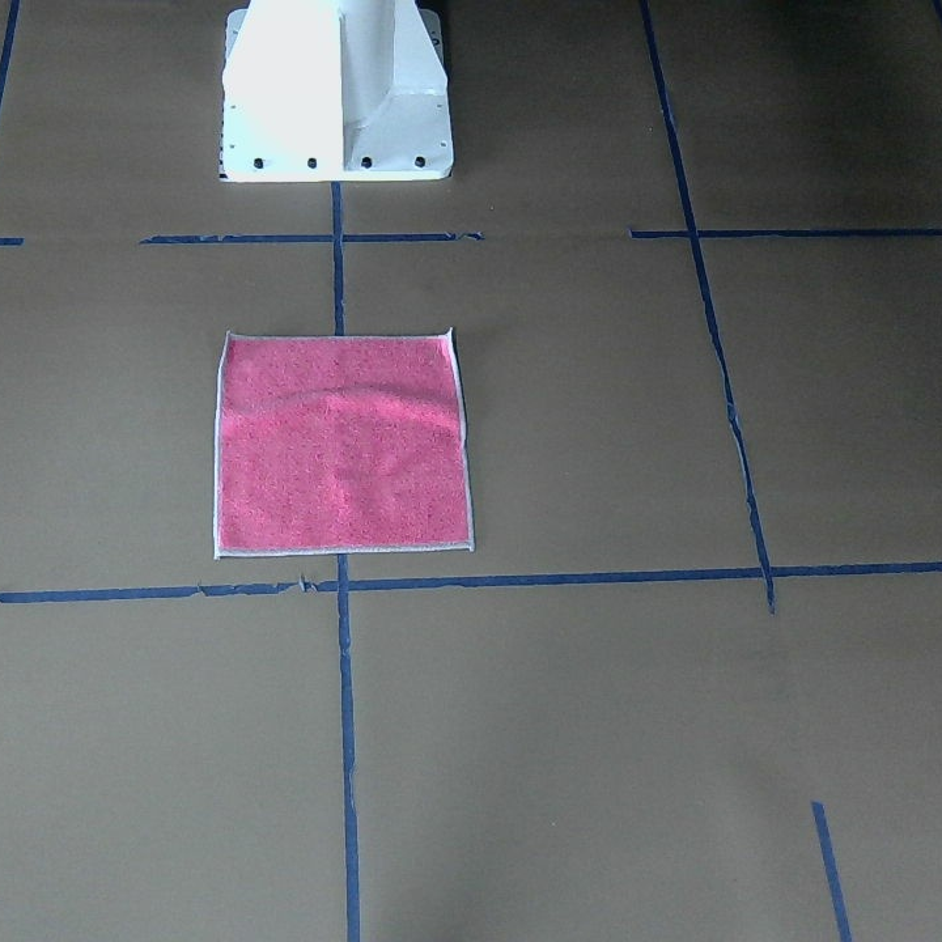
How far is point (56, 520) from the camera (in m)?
0.849
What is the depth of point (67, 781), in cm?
75.4
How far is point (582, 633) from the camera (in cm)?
82.3
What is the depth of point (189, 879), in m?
0.730
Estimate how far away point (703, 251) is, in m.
1.011
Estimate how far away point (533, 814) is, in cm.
75.8
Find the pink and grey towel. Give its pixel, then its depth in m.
(325, 444), 0.888 m
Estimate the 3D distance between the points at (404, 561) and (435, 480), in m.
0.089
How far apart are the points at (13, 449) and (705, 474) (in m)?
0.679
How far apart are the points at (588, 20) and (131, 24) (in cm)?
57.3
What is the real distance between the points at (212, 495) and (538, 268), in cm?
43.2
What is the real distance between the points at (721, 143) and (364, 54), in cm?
43.8
